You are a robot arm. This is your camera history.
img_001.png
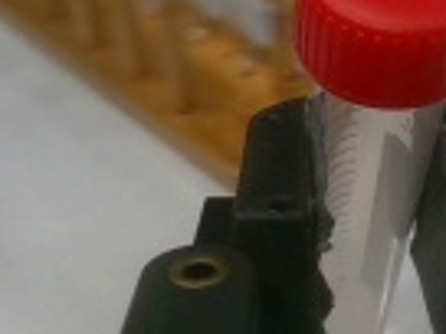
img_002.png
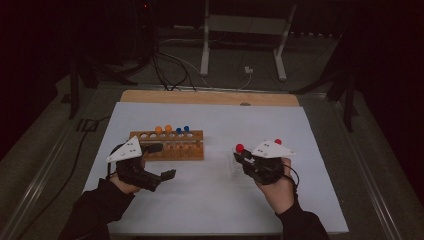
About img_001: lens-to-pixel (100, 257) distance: 11.3 inches
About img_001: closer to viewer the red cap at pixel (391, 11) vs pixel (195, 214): The red cap at pixel (391, 11)
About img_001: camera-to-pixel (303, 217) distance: 2.9 inches
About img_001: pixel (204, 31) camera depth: 13.6 inches
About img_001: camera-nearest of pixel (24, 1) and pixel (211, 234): Pixel (211, 234)
